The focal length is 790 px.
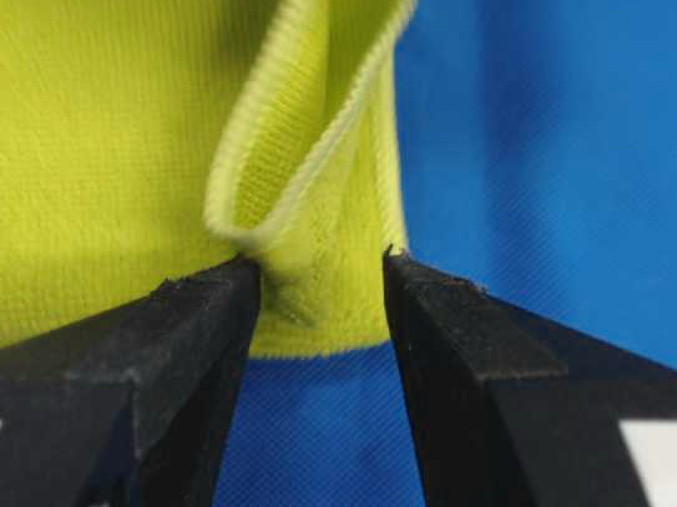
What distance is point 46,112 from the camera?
185 mm

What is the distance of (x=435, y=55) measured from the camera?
0.188 metres

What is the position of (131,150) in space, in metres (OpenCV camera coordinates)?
(-0.049, -0.024, 0.185)

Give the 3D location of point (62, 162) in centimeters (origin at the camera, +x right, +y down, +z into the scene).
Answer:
(-6.4, -2.1, 18.3)

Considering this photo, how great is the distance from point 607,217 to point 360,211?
5.5cm

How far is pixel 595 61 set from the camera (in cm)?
18.6

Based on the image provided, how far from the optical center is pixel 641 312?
0.176 m

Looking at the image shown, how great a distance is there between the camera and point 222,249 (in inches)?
7.16

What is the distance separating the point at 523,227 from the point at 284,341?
0.193 feet

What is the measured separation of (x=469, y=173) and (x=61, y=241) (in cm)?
9.4

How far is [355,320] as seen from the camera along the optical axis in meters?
0.179

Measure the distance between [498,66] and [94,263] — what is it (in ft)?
0.341

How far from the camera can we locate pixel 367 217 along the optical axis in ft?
0.588

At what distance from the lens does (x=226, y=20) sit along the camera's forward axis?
188mm

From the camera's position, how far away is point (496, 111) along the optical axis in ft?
0.602

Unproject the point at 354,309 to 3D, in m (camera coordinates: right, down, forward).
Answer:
(0.004, 0.013, 0.179)

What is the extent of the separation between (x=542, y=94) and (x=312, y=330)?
0.076 m
